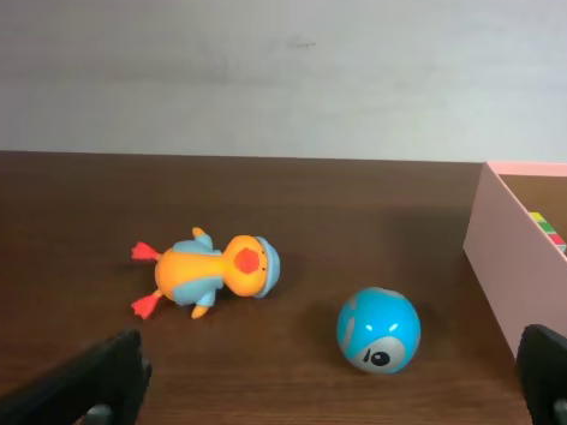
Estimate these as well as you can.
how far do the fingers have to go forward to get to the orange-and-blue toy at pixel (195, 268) roughly 0.188 m
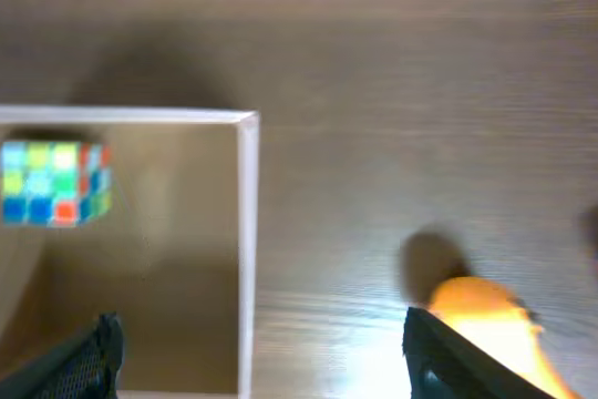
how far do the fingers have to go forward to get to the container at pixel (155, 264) roughly 0.198 m
